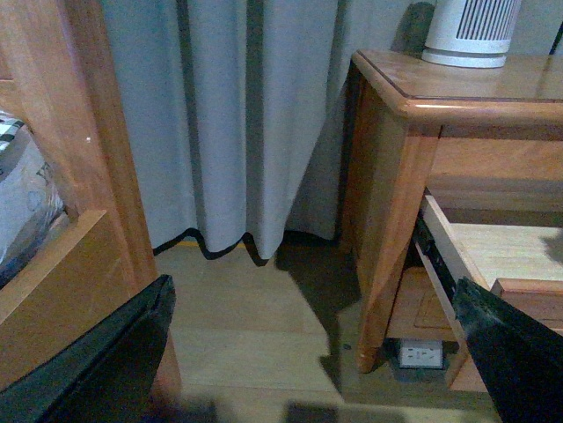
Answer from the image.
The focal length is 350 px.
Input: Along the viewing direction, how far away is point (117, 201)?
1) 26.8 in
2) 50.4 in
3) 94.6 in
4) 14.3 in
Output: 4
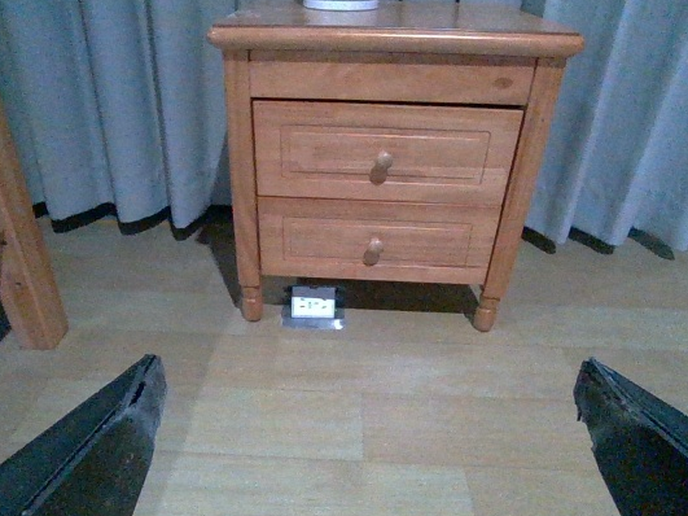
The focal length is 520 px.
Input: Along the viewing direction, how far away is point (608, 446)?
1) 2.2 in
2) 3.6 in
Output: 2
